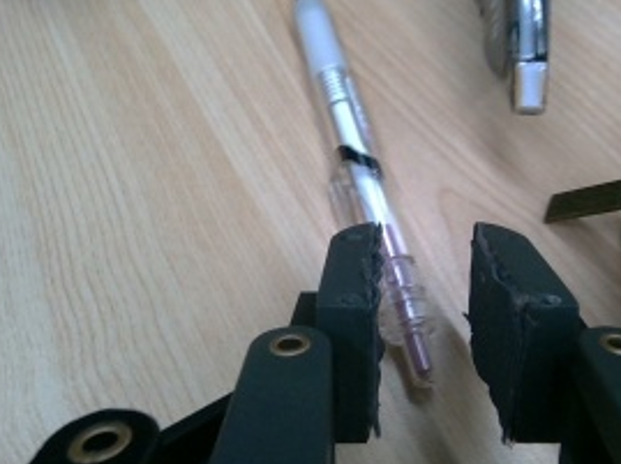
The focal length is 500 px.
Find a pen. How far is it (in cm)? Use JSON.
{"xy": [358, 201], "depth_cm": 13.6}
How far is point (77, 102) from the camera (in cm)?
15.6
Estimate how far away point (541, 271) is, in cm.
8.1
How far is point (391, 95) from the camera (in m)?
0.16
